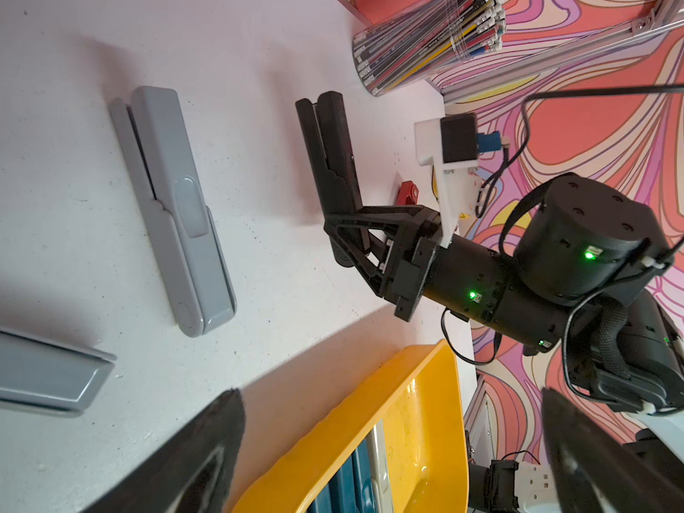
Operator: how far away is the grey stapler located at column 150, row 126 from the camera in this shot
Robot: about 17.2 centimetres
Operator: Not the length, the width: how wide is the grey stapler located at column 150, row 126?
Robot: about 3.7 centimetres
